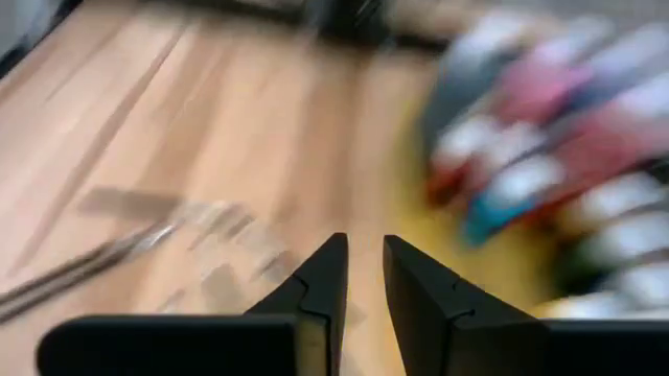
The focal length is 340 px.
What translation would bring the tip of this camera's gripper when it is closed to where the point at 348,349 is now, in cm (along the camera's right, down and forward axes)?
(0.1, 10.6, 15.5)

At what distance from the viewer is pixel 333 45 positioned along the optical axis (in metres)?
0.482

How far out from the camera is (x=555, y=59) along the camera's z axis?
0.258 m

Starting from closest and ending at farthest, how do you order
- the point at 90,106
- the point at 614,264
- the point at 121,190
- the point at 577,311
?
the point at 577,311 < the point at 614,264 < the point at 121,190 < the point at 90,106

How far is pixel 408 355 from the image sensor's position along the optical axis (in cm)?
8.2

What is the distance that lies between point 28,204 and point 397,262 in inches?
13.81

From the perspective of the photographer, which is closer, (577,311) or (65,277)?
(577,311)

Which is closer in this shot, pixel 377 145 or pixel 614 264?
pixel 614 264

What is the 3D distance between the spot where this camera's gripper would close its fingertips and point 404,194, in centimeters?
25.3

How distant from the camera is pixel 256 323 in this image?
0.114 feet

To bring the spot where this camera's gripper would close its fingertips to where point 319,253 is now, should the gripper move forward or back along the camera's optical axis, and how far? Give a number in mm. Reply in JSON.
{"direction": "back", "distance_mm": 21}

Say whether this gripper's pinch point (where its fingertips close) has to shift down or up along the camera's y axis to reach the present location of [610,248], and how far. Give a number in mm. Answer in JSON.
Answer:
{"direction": "down", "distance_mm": 26}

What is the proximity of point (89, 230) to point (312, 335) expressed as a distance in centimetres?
32.3

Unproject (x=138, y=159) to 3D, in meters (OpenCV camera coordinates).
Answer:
(-0.194, -0.030, 0.336)

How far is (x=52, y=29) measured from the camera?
42.5 cm

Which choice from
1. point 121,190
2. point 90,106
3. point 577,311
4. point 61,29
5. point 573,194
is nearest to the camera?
point 577,311

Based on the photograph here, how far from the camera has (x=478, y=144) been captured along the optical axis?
266 millimetres

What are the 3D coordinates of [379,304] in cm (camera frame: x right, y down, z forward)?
(3.9, 9.7, 28.8)

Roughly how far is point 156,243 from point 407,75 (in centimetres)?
36.9

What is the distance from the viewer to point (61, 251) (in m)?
0.276

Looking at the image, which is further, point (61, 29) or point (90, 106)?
point (61, 29)

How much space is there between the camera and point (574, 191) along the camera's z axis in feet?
0.936

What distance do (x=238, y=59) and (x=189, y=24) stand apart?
101 mm

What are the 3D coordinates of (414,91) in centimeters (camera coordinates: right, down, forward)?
(10.7, -13.0, 45.1)

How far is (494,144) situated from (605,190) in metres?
0.096

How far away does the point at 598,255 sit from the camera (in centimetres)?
26.7

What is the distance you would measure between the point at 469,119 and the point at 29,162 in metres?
0.399
